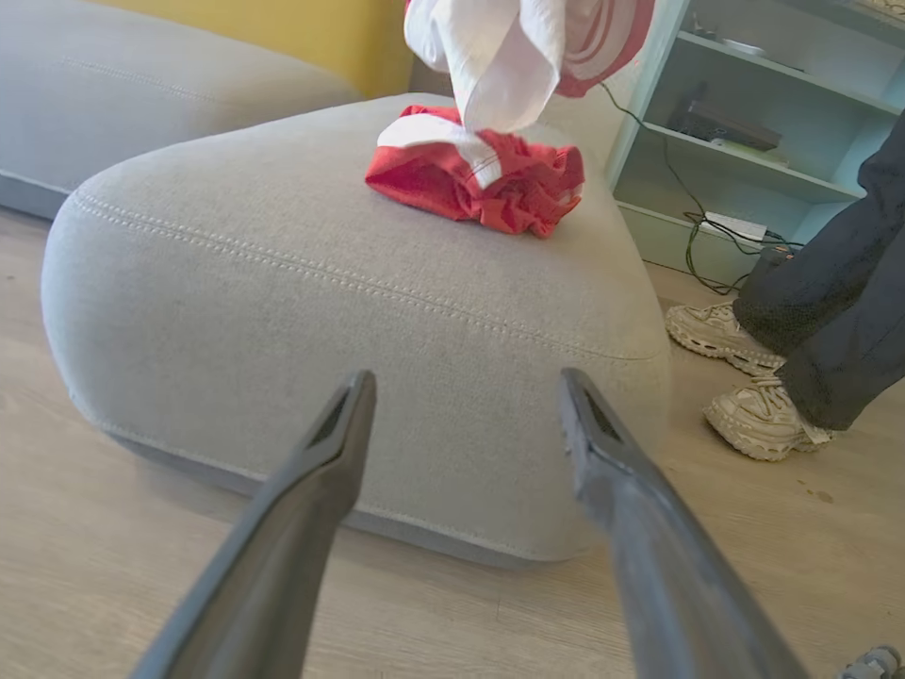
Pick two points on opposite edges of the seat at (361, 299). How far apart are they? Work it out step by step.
True size ~ 51.7 cm
Edge pixels: (63, 208), (671, 395)
Apparent size = sqrt((671 - 63)**2 + (395 - 208)**2) = 636 px
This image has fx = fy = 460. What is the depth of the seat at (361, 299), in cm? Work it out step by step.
Depth = focal length * true size / apparent size = 460 * 51.7 / 636 = 37.4 cm
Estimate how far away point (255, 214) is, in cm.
38.2
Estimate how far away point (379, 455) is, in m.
0.407
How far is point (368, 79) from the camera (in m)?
1.111
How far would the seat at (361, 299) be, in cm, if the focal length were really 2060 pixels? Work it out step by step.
Depth = focal length * true size / apparent size = 2060 * 51.7 / 636 = 167.5 cm
